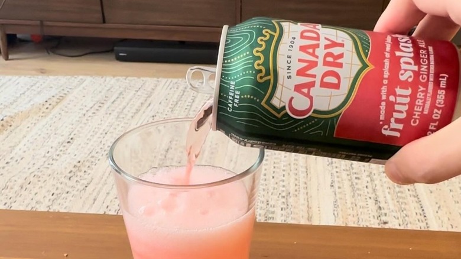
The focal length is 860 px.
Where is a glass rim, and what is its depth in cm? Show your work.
Pixel: (175, 187)
Edge pixels: (109, 151), (257, 169)
Span in the image = √((257 − 109)² + (169 − 151)²) = 149 px
Real span ≈ 7.4 cm
Distance from the camera = focal length × real span / span in the image = 860 × 7.4 / 149 = 42.7 cm
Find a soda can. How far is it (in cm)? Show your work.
Pixel: (328, 88)
Edge pixels: (188, 81), (458, 95)
Span in the image = √((458 − 188)² + (95 − 81)²) = 270 px
Real span ≈ 13.8 cm
Distance from the camera = focal length × real span / span in the image = 860 × 13.8 / 270 = 44.0 cm
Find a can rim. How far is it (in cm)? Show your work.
Pixel: (218, 75)
Edge pixels: (211, 129), (224, 25)
Span in the image = √((224 − 211)² + (129 − 25)²) = 105 px
Real span ≈ 5.5 cm
Distance from the camera = focal length × real span / span in the image = 860 × 5.5 / 105 = 45.0 cm
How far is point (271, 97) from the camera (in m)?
0.434
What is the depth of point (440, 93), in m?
0.436
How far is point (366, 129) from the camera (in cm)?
43.8
